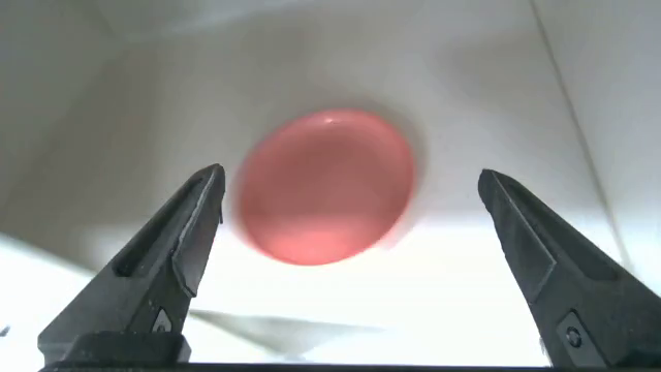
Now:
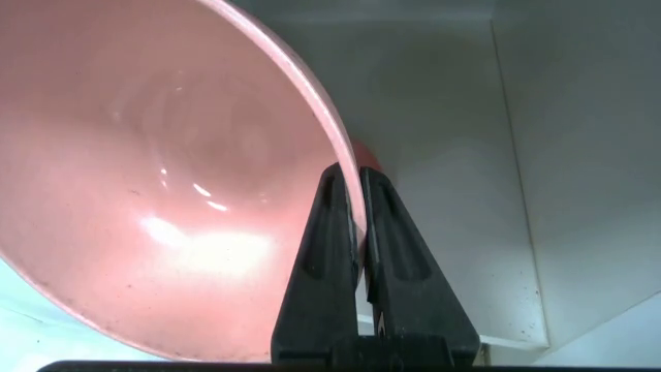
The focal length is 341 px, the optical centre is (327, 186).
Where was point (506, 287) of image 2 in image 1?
hidden
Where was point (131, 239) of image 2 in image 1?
hidden
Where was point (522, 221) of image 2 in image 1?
[588, 177]
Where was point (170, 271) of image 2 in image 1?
hidden
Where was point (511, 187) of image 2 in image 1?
[568, 139]
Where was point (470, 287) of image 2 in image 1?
hidden
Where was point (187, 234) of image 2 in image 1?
hidden
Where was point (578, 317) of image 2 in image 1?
out of view
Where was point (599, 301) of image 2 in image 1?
out of view
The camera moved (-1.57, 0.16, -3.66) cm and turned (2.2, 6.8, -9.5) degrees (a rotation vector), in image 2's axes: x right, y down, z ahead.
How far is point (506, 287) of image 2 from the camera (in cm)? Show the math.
Match in image 1: hidden, so can't triangulate
Estimated depth ≈ 30.3 cm
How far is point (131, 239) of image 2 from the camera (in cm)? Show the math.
Match in image 1: hidden, so can't triangulate
Estimated depth ≈ 16.4 cm
